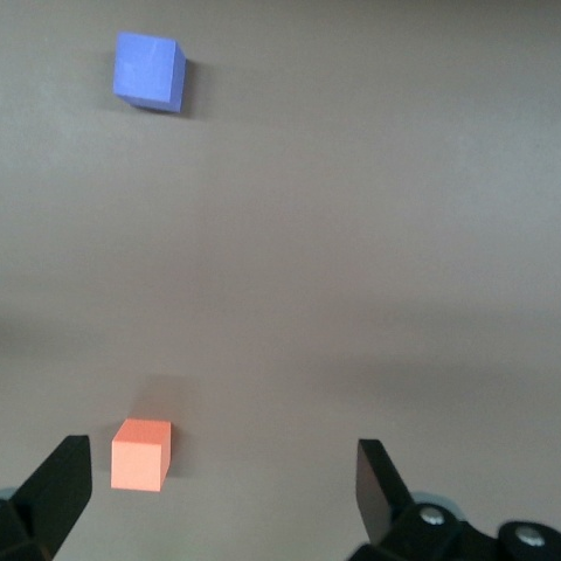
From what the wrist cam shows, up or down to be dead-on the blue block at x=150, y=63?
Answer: up
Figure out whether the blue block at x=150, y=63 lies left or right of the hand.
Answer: left
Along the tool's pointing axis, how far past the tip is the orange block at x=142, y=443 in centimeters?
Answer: 36.3
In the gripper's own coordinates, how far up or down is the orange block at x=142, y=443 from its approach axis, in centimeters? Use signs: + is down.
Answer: 17.8
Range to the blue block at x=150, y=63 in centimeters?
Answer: 45.4
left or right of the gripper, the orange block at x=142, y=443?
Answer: left
